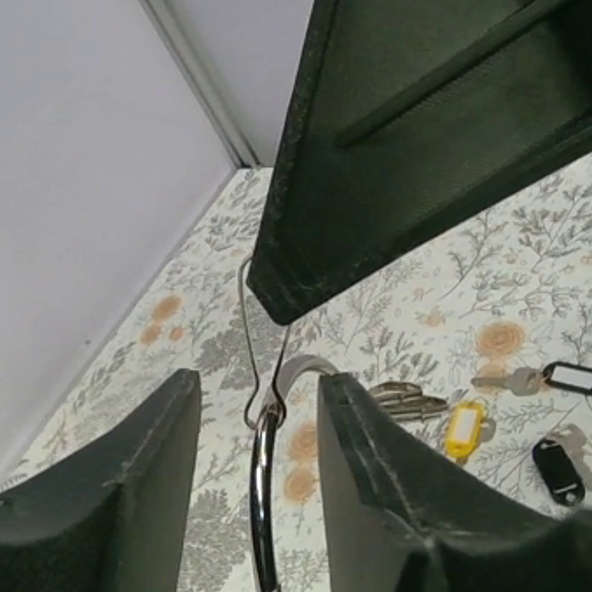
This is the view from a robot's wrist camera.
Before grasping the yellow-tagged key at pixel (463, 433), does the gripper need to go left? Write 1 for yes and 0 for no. 0
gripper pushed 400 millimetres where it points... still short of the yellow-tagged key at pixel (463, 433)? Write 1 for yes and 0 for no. 0
